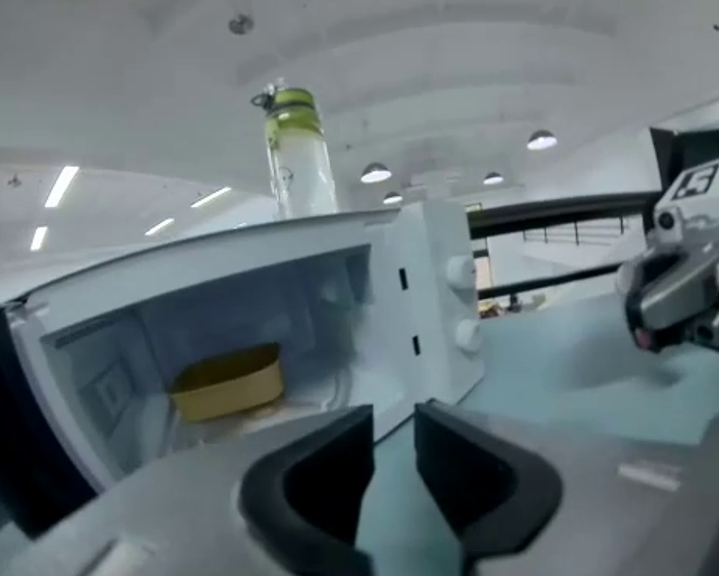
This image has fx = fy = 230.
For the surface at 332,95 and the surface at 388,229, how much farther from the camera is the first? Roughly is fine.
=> By about 3152 mm.
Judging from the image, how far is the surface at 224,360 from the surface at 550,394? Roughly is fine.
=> Roughly 484 mm.
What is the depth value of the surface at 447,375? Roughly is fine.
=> Maybe 256 mm.
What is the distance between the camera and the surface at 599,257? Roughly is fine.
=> 3428 mm from the camera.
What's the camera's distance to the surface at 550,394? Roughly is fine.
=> It's roughly 231 mm from the lens.
